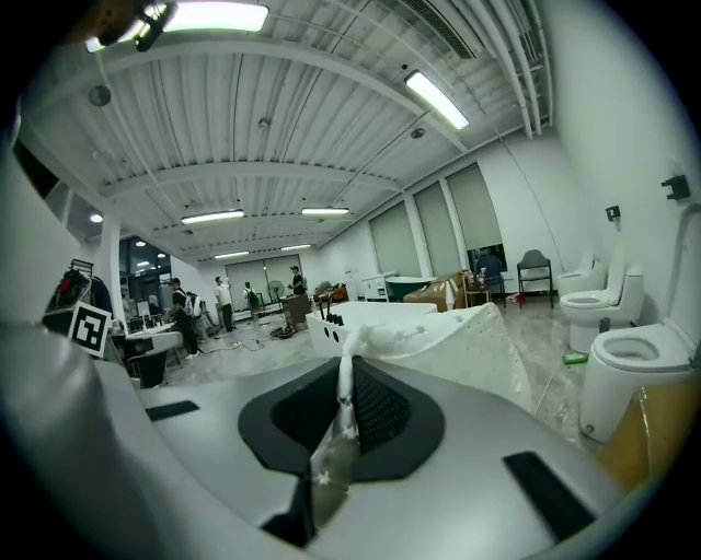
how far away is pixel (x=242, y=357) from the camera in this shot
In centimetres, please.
238.8 cm
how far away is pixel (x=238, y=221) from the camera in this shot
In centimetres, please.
346.2 cm
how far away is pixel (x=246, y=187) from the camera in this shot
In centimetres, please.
249.9 cm
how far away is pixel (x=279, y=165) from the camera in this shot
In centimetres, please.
216.2 cm
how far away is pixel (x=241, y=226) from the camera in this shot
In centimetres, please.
391.1 cm
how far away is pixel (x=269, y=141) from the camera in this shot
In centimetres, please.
170.1 cm
